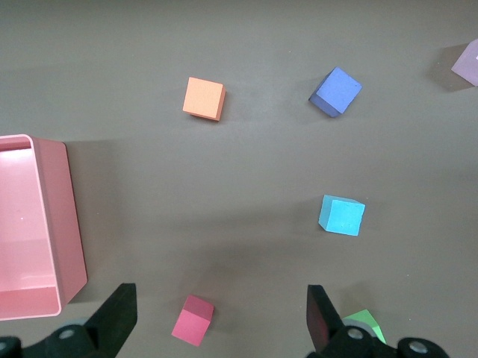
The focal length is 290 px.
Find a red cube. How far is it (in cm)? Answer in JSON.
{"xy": [193, 320], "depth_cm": 54.3}
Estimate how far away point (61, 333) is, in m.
0.10
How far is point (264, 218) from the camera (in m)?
0.58
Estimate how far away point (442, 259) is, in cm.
58.6
